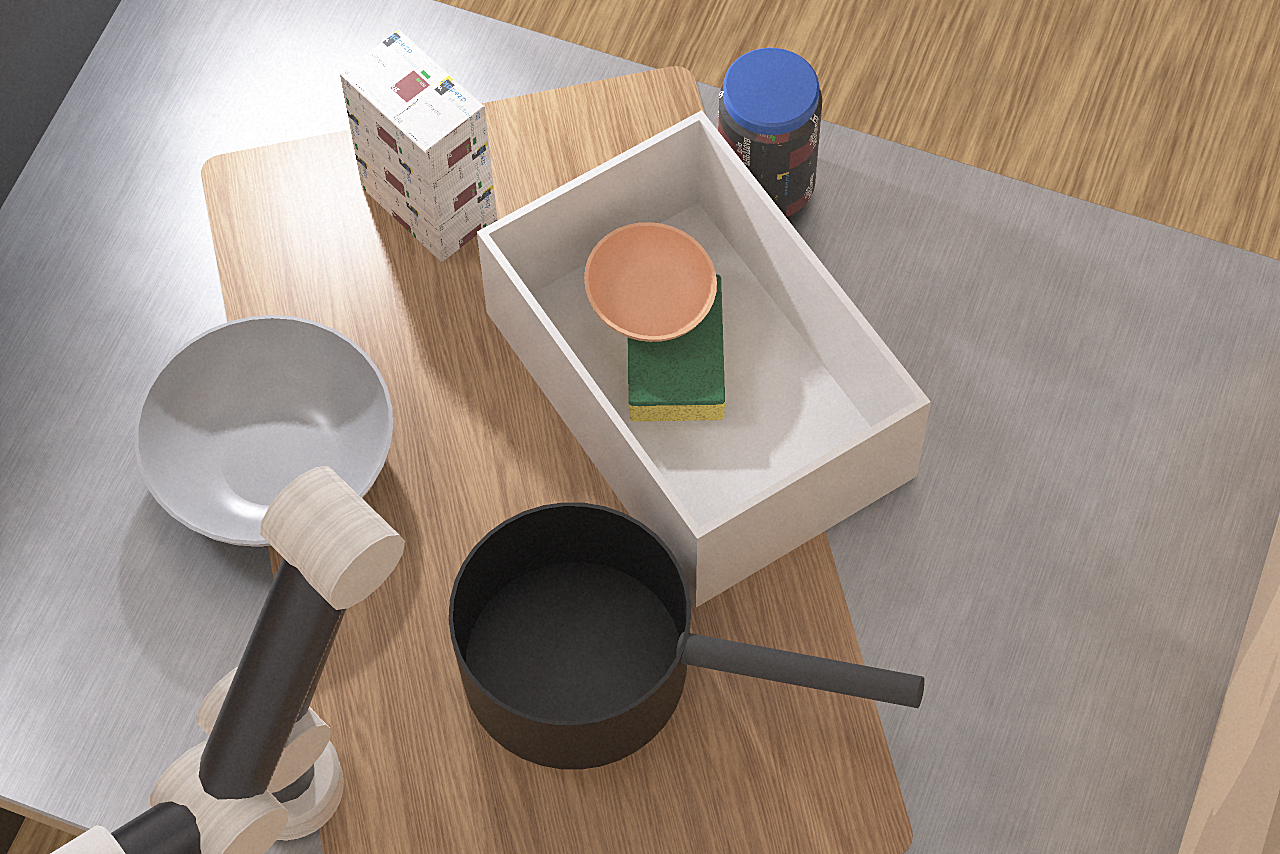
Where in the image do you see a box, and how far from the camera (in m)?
(420, 145), 1.939 m

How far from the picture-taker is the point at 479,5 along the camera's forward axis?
3054 millimetres

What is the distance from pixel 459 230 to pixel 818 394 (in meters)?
0.311

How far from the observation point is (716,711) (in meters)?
1.899

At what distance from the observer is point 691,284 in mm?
2016

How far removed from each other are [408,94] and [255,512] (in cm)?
33.4

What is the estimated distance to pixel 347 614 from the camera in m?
1.938

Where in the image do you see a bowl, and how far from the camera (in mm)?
(258,421), 2008 mm

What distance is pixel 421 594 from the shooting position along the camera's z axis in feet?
6.379

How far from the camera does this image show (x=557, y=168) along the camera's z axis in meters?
2.117

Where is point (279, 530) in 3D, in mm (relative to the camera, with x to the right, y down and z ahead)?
(-224, 64, 1627)

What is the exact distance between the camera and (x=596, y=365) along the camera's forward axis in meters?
2.029

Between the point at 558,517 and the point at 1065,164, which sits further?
the point at 1065,164

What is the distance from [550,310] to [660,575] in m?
0.265

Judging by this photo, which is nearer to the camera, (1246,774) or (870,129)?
(1246,774)

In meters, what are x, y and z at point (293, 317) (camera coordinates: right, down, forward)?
(-0.263, -0.083, 1.990)

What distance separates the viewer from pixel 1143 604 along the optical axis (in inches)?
76.22

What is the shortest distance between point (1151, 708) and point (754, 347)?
41.1cm

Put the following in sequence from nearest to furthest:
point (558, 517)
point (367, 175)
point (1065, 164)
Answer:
point (558, 517), point (367, 175), point (1065, 164)
